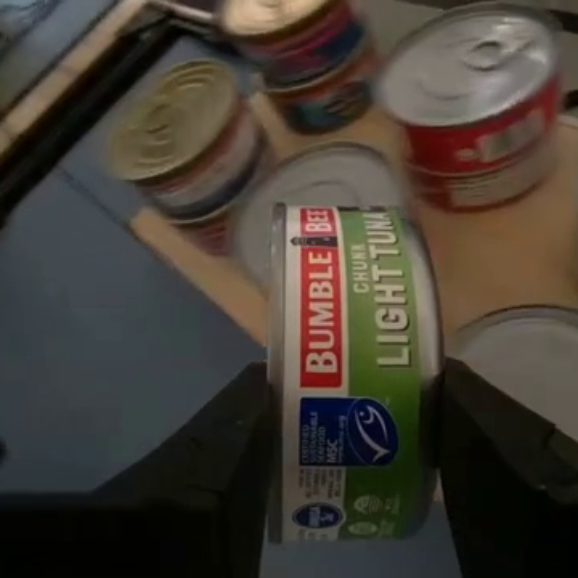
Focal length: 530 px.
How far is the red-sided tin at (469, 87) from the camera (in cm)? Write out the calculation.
Physical span ≈ 7.9 cm
Edge pixels: (377, 91), (559, 85)
Span in the image = √((559 - 377)² + (91 - 85)²) = 182 px
Depth = focal length × physical span / span in the image = 530 × 7.9 / 182 = 23.0 cm
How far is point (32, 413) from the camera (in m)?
0.403
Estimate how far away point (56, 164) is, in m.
0.555
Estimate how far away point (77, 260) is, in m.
0.469
